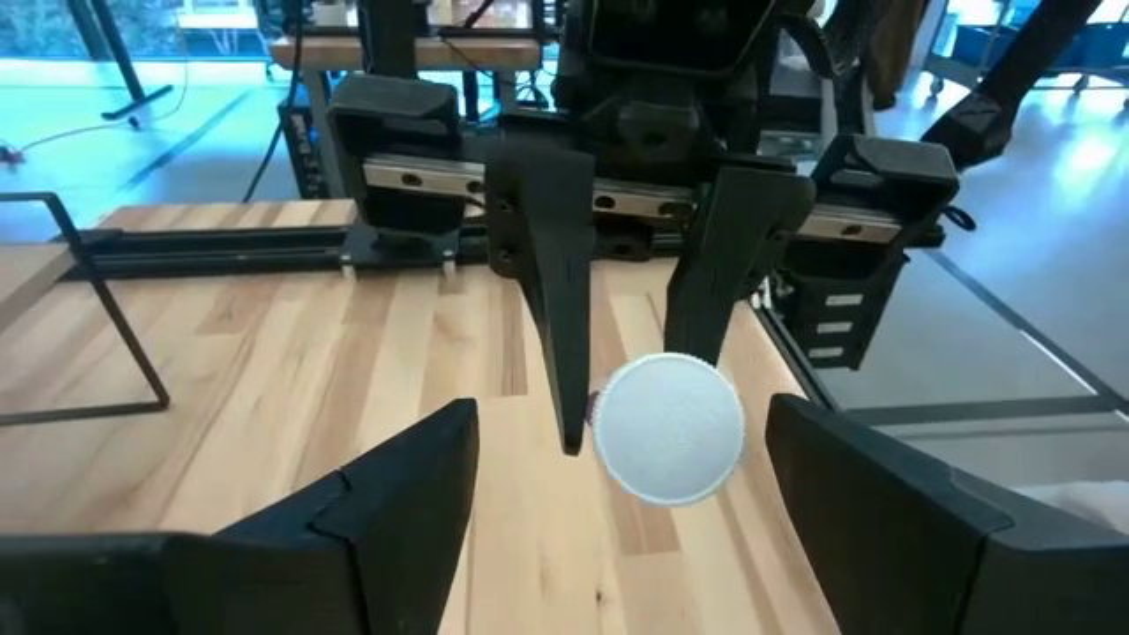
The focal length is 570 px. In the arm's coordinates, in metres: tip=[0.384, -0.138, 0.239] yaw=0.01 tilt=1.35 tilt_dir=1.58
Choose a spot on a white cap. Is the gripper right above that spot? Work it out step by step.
White cap: pixel (667, 415)
Where the gripper would land: (623, 422)
Offset right in the picture ≈ 0.008 m
Offset up in the picture ≈ -0.005 m
Picture right, in the arm's axes = (cos(yaw), sin(yaw)) = (cos(0.01), sin(0.01)) = (1.000, 0.010)
Picture up, in the arm's axes = (-sin(yaw), cos(yaw)) = (-0.010, 1.000)
Move = offset right × picture right + offset up × picture up = 0.008 × (1.000, 0.010) + (-0.005) × (-0.010, 1.000) = (0.008, -0.005) m
Target = tip + move = (0.384, -0.138) + (0.008, -0.005) = (0.392, -0.143) m
Length of the move = √(0.008² + (-0.005)²) = 0.009 m
Lined up (within 0.02 m)? 0.009 < 0.02, so yes
